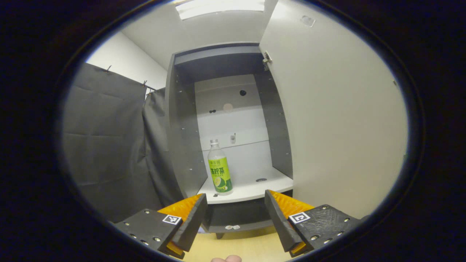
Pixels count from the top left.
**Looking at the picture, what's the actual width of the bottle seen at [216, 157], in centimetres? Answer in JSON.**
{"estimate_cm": 5.9}

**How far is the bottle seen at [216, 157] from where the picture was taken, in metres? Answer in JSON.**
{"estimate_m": 0.361}

